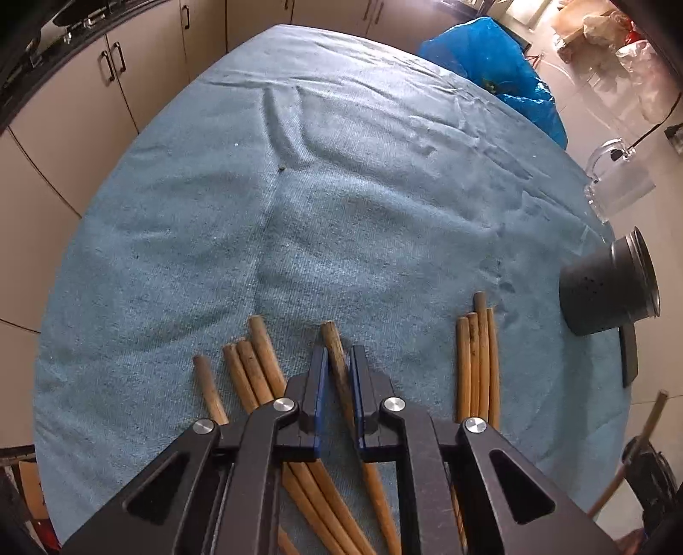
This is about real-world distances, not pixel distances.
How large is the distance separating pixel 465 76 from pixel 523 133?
0.329m

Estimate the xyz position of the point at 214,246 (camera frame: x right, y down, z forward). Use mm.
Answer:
(-69, -21, 132)

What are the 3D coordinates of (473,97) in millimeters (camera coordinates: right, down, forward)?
(192, -268, 266)

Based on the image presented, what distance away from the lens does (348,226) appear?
0.504ft

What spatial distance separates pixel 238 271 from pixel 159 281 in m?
0.047

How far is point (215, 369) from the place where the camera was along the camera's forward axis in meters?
0.114

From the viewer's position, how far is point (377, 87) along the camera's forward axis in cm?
21.6

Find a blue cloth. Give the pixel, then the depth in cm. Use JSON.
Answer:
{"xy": [342, 192], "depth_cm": 15.9}

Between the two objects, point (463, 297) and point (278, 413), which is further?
point (463, 297)

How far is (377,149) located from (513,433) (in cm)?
23.7

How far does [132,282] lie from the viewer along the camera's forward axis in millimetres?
114

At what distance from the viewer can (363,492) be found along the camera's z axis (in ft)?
0.357

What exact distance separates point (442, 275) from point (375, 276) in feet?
0.151

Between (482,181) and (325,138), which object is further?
(482,181)

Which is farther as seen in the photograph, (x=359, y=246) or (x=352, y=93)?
(x=352, y=93)

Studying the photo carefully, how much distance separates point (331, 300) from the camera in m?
0.137

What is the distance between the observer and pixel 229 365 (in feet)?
0.376

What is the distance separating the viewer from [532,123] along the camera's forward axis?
308 mm
